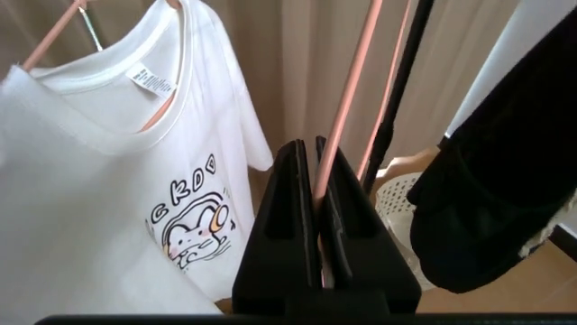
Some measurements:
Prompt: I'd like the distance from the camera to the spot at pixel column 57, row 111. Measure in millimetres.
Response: Close to 218 mm.

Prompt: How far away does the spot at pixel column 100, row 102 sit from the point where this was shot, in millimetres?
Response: Its depth is about 259 mm.

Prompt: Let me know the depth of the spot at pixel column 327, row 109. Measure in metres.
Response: Depth: 1.033 m.

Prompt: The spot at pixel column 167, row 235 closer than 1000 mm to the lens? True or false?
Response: true

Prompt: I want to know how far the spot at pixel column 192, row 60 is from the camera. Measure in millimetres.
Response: It's roughly 373 mm from the lens.

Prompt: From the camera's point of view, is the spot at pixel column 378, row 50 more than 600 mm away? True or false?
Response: true

